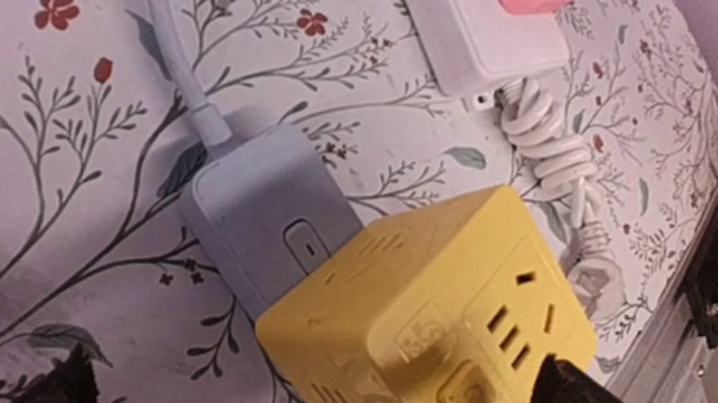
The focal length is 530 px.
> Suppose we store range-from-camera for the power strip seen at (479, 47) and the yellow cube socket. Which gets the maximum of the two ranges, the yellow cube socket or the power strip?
the power strip
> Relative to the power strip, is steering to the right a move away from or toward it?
toward
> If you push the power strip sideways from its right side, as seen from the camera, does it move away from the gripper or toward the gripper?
toward the gripper
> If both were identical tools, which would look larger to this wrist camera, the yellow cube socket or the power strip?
the yellow cube socket
